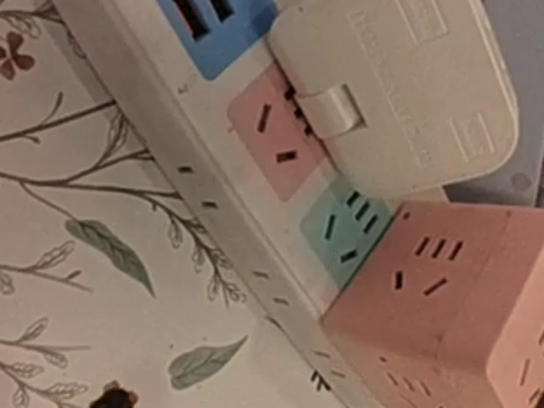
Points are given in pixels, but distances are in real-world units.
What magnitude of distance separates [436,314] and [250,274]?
61 mm

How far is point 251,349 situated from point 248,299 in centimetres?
1.8

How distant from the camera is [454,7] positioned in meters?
0.130

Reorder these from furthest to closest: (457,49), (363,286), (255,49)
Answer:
(363,286) > (255,49) > (457,49)

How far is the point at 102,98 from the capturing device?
0.162 m

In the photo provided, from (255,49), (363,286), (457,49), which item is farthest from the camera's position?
(363,286)

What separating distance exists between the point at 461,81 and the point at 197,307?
0.349 feet

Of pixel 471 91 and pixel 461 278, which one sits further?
pixel 461 278

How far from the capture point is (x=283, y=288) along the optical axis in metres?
0.182

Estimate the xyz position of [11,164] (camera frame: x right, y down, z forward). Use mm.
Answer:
(-69, -9, 146)

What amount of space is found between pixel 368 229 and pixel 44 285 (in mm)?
103

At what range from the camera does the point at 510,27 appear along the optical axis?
26.1 centimetres

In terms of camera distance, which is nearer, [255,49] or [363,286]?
[255,49]

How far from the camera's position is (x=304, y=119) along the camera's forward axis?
172mm

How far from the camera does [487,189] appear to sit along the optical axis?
0.767 feet

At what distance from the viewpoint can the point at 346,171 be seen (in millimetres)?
174

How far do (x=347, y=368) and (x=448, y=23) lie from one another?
4.65 inches

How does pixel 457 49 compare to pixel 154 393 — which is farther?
pixel 154 393

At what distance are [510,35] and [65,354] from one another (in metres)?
0.233

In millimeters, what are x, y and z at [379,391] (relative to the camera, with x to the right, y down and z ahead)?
(35, 65, 195)

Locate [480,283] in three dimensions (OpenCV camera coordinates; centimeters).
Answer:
(5.7, 2.3, 15.8)

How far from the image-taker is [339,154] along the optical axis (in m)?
0.171

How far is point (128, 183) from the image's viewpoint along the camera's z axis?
170 millimetres
